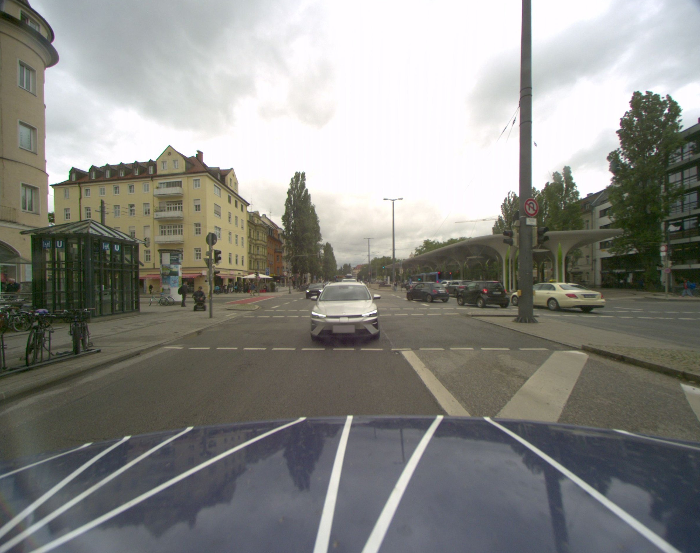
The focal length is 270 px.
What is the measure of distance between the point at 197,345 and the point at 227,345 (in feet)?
2.89

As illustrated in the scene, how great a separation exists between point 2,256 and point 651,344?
28805 millimetres

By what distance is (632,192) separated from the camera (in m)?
36.8

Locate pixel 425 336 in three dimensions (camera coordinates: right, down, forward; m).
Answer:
(2.21, 1.75, 7.78)

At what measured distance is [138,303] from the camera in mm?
12559

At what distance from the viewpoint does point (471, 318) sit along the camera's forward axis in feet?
34.0

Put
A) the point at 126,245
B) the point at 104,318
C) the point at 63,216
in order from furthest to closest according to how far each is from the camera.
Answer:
the point at 63,216 > the point at 126,245 > the point at 104,318

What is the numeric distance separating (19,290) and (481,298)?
25.8 meters

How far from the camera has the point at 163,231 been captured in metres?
40.2

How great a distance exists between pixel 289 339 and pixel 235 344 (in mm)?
1469

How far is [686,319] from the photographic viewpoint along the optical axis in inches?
440

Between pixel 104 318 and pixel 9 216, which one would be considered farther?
pixel 9 216

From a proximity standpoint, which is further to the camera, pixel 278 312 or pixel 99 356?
pixel 278 312

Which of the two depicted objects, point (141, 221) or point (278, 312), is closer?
point (278, 312)

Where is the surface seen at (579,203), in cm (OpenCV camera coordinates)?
(4707, -1498, 5499)

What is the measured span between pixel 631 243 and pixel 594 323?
4253 centimetres

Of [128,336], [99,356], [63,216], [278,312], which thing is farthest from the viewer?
[63,216]

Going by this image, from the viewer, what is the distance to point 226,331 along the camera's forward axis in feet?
31.0

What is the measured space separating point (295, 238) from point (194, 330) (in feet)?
194

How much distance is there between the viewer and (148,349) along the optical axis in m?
7.02

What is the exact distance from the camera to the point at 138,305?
41.3ft

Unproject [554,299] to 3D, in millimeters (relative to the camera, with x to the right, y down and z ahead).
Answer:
(10107, 1147, 13113)

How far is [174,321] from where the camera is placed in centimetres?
1170
